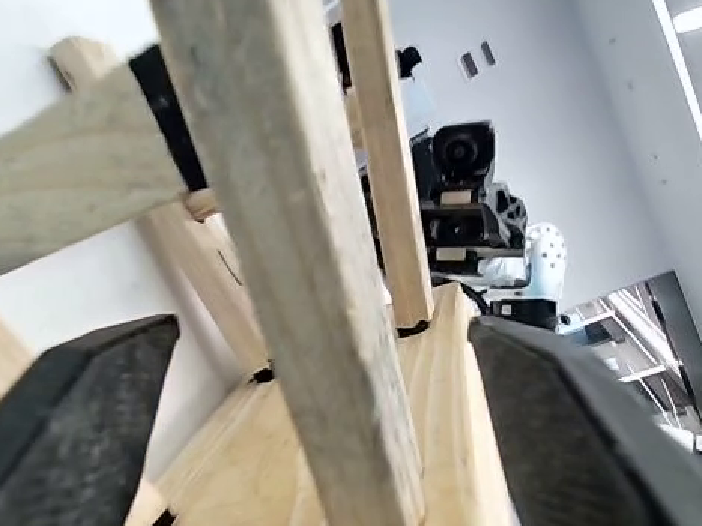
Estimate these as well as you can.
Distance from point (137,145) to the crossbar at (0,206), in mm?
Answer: 37 mm
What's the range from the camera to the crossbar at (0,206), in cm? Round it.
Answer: 9 cm
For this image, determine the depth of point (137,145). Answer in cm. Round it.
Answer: 9 cm
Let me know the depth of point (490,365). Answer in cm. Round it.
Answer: 9 cm
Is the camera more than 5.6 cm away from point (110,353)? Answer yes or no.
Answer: yes
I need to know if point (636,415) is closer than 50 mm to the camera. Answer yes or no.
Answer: no
